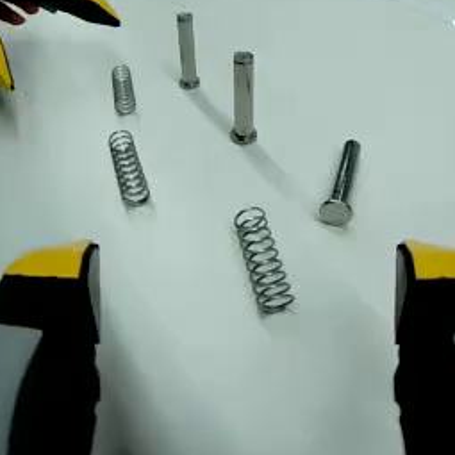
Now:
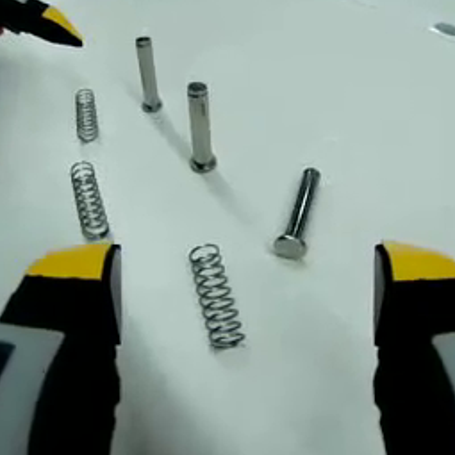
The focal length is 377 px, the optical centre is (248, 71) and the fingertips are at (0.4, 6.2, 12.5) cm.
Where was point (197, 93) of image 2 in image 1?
[243, 61]
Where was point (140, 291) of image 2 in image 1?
[180, 257]
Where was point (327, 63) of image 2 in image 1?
[359, 49]
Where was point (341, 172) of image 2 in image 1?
[379, 146]
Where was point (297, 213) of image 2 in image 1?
[340, 181]
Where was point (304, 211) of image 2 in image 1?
[347, 179]
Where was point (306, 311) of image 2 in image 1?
[348, 279]
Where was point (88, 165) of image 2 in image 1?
[127, 133]
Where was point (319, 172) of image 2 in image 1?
[360, 144]
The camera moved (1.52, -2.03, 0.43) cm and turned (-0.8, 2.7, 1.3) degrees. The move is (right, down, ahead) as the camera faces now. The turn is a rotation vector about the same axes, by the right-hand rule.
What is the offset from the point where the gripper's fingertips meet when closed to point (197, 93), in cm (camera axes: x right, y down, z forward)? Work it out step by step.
Match in image 1: (243, 61)
Lens distortion: small
Without the rotation = (243, 61) rotated by (0.8, -2.7, -1.3) degrees = (225, 56)
Shift in y = 56 - 93 = -37 px
Pixels from centre = 56 - 71 = -15 px
Depth = (focal length · move down - pixels from centre · move ahead) / shift = (377 · (-2.03) - (-15) · 0.43) / (-37) = (-765.31 - (-6.45)) / (-37) = -758.86 / (-37) = 20.5 cm
Right of the camera = (x - centre x) · depth / focal length = (197 - 248) · 20.5 / 377 = -2.8 cm
Down from the camera = (y - centre y) · depth / focal length = (93 - 71) · 20.5 / 377 = 1.2 cm
From the fingertips = (right, down, depth) - fingertips = (-2.8, 1.2, 20.5) - (0.4, 6.2, 12.5) = (-3.2, -5.0, 8.0) cm
Would closing now pinch that exact spot? no
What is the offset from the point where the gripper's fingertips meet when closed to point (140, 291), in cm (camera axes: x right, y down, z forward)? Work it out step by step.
Match in image 1: (180, 257)
Lens distortion: too large to triangulate
Estimated depth ≈ 15.2 cm
Right of the camera ≈ -5.2 cm
Down from the camera ≈ 10.5 cm
From the fingertips = (right, down, depth) - fingertips = (-5.2, 10.5, 15.2) - (0.4, 6.2, 12.5) = (-5.6, 4.3, 2.7) cm
Would closing now pinch that exact spot? no
